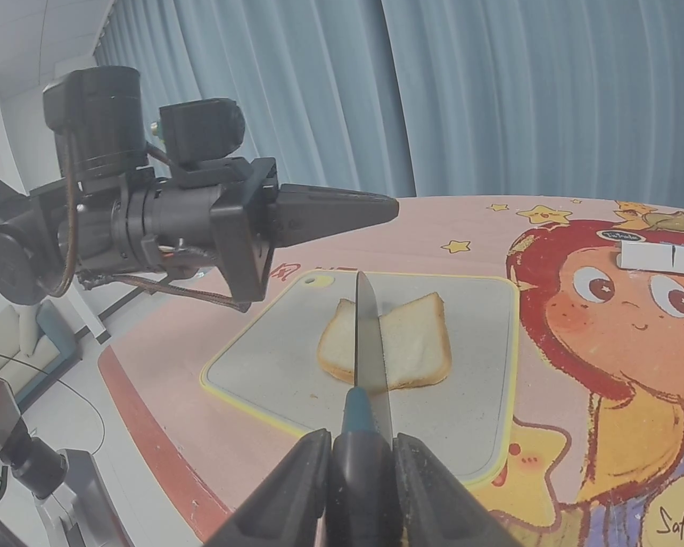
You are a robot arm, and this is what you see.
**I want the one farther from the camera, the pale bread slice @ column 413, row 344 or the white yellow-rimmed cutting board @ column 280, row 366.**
the white yellow-rimmed cutting board

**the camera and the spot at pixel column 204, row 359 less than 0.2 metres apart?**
nope

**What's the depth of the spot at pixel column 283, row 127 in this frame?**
around 129.1 centimetres

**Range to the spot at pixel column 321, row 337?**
around 22.2 centimetres

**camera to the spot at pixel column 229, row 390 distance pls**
around 21.3 centimetres

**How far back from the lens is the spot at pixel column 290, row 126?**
around 128.1 centimetres

